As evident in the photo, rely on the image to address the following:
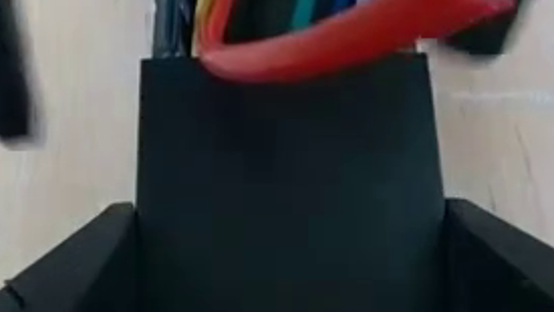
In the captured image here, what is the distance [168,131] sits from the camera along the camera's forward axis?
0.100 m

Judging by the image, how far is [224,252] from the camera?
0.311ft

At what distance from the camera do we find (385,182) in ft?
0.325

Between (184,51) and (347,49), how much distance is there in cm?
3.5

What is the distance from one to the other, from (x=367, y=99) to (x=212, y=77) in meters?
0.025

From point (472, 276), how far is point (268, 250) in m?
0.028

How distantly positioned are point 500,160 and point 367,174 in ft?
0.172

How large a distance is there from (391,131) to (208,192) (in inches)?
1.16

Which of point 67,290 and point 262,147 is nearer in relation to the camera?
point 67,290

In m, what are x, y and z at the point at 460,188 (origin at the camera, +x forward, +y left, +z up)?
(0.138, -0.038, -0.007)

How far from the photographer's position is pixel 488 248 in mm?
88

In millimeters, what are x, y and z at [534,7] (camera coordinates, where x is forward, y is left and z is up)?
(153, -60, 35)

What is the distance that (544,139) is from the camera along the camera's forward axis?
0.461 feet

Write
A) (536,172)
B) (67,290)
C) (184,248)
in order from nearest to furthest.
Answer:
(67,290), (184,248), (536,172)

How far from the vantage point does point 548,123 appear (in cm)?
14.2

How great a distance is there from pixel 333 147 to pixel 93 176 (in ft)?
0.214

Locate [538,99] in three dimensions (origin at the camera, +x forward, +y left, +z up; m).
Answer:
(0.144, -0.056, 0.012)

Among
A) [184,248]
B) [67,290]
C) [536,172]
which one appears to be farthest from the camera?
[536,172]

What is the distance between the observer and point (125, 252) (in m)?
0.086

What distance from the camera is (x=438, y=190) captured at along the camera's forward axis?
0.099 metres

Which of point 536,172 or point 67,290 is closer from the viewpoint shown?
point 67,290

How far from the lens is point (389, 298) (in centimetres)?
9.4

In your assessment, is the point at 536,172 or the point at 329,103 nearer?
the point at 329,103
